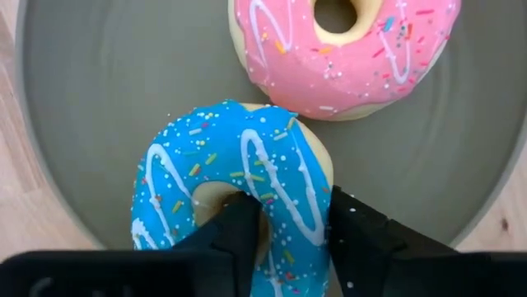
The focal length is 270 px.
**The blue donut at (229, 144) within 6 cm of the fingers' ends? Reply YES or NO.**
YES

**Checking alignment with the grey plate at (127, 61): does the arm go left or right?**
left

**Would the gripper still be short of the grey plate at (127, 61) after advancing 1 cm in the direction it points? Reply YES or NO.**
YES

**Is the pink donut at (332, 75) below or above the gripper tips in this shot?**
above

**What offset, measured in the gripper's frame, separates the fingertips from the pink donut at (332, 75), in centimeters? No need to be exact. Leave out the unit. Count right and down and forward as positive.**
+1, -5, -1

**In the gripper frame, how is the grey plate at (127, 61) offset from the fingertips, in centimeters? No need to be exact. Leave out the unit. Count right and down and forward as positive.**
-7, -5, +3

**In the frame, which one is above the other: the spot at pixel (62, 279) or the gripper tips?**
the gripper tips

